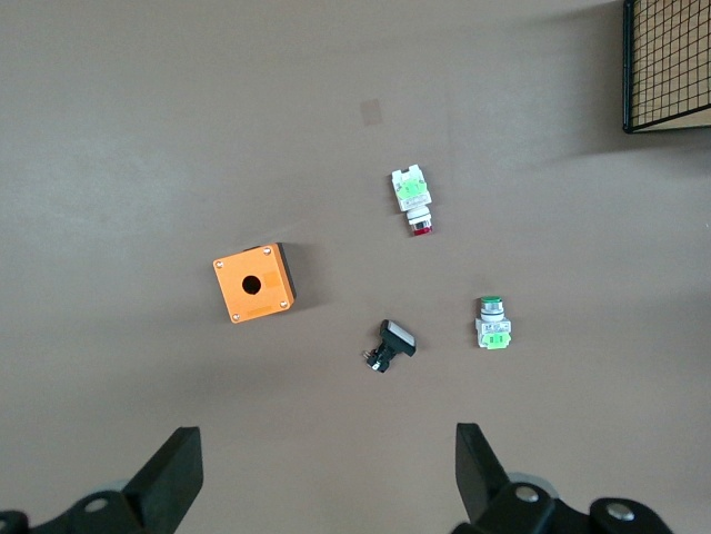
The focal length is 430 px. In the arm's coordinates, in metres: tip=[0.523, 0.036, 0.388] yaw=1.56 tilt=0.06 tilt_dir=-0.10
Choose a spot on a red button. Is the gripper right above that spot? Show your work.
Red button: pixel (414, 199)
Going straight down, the gripper lands at: (352, 274)
Error right in the image ≈ 0.077 m
Error up in the image ≈ 0.094 m
Image right, in the arm's axes = (cos(yaw), sin(yaw)) = (cos(1.56), sin(1.56)) = (0.011, 1.000)
Image up, in the arm's axes = (-sin(yaw), cos(yaw)) = (-1.000, 0.011)
Move = error right × image right + error up × image up = 0.077 × (0.011, 1.000) + 0.094 × (-1.000, 0.011) = (-0.093, 0.078) m
Goal = tip + move = (0.523, 0.036) + (-0.093, 0.078) = (0.430, 0.114) m
Length of the move = √((-0.093)² + 0.078²) = 0.121 m
Lined up (within 0.02 m)? 0.121 ≥ 0.02, so no
